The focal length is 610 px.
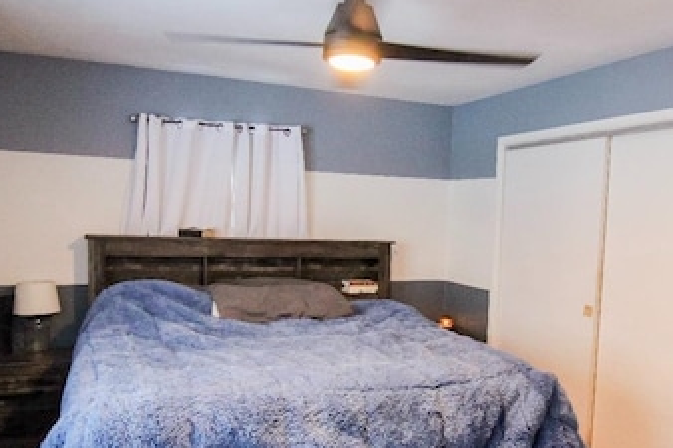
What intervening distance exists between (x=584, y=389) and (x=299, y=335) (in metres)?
1.70

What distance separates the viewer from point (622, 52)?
3151 millimetres

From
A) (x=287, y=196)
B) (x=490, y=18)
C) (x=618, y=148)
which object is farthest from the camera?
(x=287, y=196)

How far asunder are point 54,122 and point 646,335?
139 inches

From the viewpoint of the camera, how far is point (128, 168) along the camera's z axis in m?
3.91

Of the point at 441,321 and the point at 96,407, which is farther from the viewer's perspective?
the point at 441,321

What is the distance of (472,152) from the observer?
4503 mm

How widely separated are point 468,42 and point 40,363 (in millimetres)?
2813

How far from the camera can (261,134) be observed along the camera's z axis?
4.14 metres

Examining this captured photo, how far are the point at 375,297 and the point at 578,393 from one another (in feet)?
4.84

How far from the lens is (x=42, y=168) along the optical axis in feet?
12.3

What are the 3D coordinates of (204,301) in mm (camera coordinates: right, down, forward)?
(-756, 454, 3499)

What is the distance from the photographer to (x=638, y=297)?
3084 millimetres

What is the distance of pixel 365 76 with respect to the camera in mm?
3926

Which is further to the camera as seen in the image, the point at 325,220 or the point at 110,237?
the point at 325,220

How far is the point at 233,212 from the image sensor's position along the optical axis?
13.4 feet

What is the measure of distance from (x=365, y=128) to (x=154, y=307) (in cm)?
203

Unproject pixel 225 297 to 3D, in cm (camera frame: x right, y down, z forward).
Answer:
(-62, 43, 345)

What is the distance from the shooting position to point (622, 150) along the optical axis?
10.7 feet

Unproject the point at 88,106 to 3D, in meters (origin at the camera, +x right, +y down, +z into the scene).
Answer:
(-1.50, -0.70, 3.84)

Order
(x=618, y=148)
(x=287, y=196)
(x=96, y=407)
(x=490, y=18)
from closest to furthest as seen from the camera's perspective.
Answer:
1. (x=96, y=407)
2. (x=490, y=18)
3. (x=618, y=148)
4. (x=287, y=196)

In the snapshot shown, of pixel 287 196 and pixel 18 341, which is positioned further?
pixel 287 196

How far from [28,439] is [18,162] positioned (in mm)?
1593
